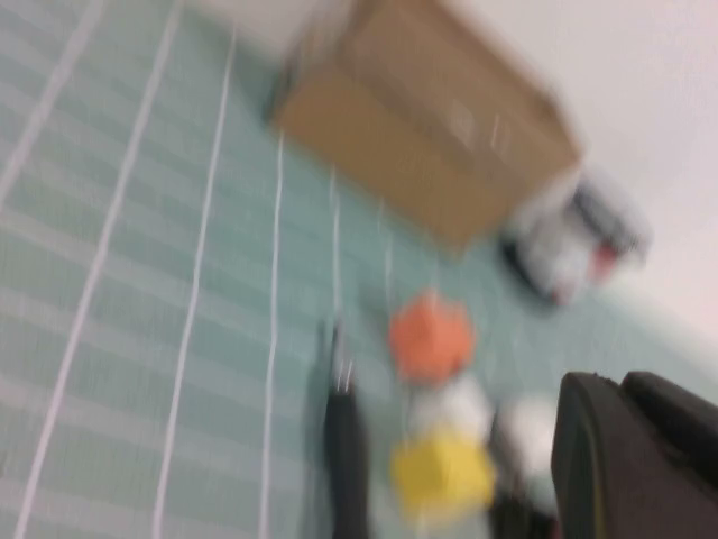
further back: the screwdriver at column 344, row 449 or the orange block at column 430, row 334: orange block
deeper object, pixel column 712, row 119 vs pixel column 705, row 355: pixel column 705, row 355
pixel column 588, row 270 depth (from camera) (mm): 615
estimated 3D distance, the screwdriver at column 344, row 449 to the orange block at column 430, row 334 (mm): 100
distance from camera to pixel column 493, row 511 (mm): 403
